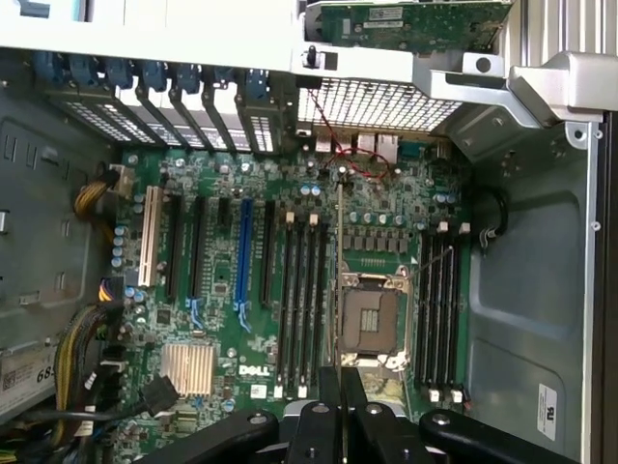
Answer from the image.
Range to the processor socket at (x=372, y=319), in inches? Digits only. 13.6
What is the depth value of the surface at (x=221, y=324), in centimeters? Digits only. 33.9
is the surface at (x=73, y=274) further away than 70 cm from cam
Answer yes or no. no
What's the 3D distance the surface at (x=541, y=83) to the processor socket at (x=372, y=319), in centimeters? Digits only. 22.2
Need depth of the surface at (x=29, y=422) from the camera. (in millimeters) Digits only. 280
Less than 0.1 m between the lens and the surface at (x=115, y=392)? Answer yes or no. no
